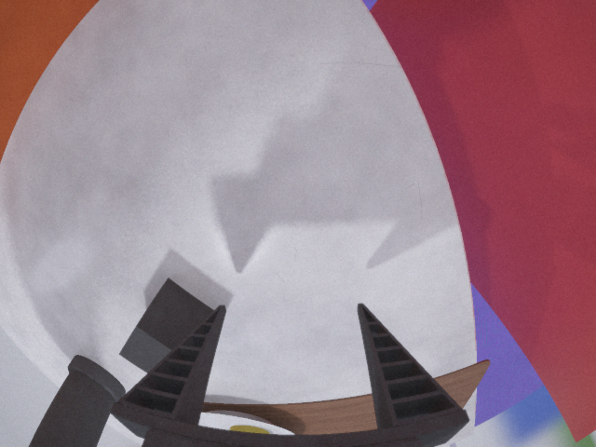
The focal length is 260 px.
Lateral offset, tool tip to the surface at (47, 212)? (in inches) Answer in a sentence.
To line the gripper up with the surface at (47, 212), it needs to move 8.0 in left.
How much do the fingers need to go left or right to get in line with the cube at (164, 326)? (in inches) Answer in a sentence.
The lateral shift required before the jaws line up with the cube at (164, 326) is 2.9 in left.
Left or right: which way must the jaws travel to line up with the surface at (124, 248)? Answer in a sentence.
The lateral correction needed for the surface at (124, 248) is to the left.
